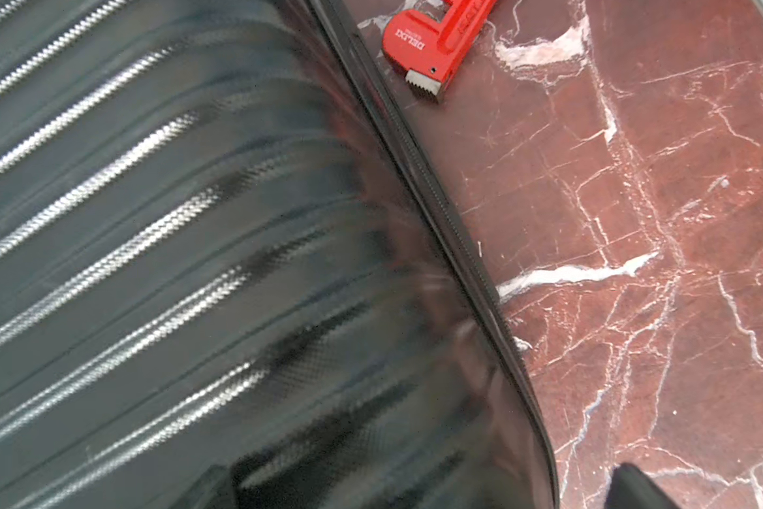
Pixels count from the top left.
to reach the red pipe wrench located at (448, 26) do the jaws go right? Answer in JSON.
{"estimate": true}

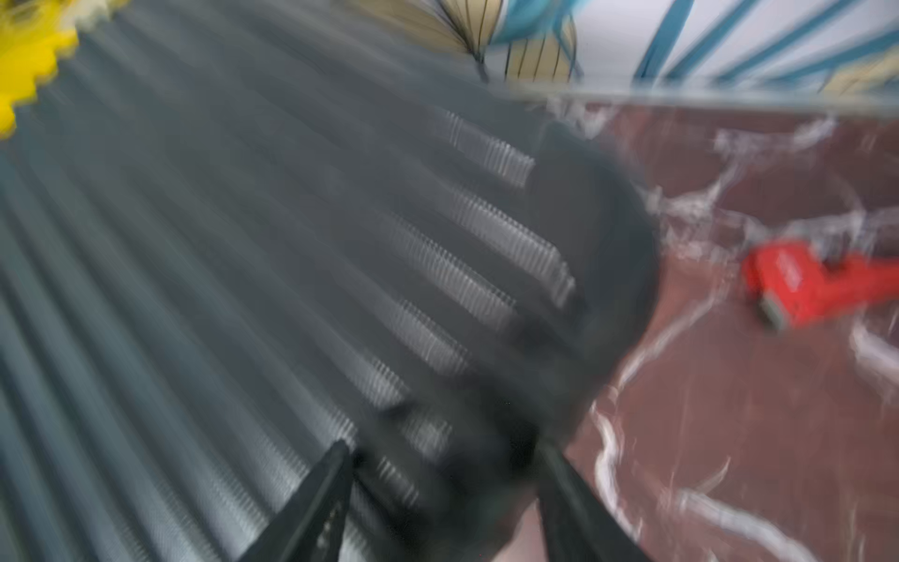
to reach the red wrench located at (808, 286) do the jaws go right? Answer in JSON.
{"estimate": true}

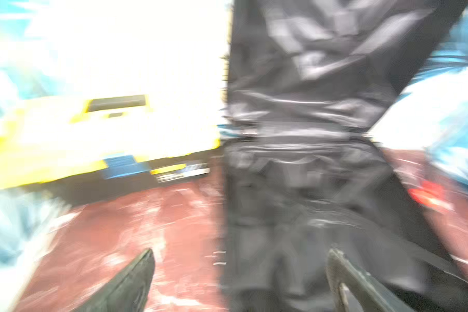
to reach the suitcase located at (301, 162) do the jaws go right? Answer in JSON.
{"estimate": true}

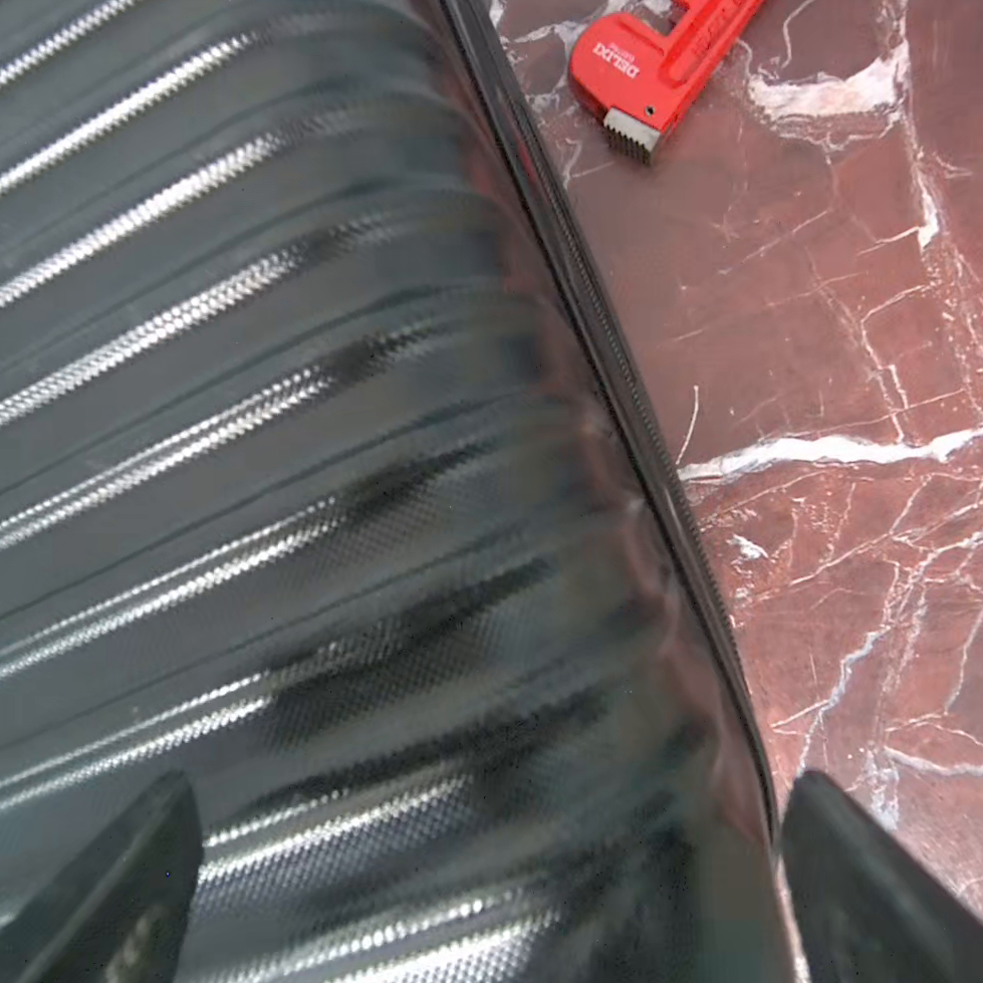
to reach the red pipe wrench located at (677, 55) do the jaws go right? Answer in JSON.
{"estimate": true}

